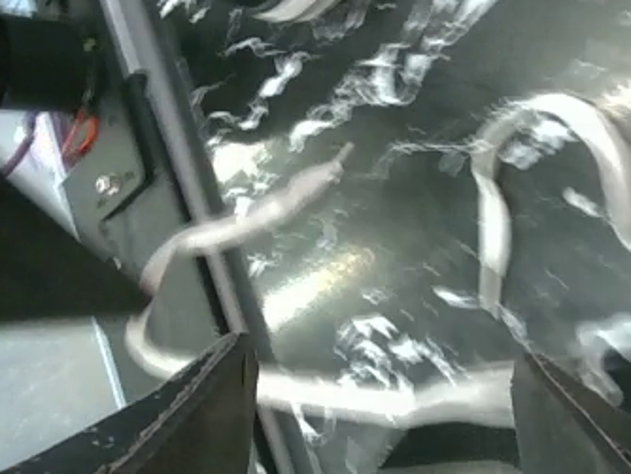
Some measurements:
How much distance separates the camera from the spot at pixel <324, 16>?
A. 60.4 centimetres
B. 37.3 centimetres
B
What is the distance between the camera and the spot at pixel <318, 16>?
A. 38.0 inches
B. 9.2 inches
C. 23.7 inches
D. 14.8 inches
D
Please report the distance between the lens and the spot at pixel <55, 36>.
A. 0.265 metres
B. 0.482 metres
B
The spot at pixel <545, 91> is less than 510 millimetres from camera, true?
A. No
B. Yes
B
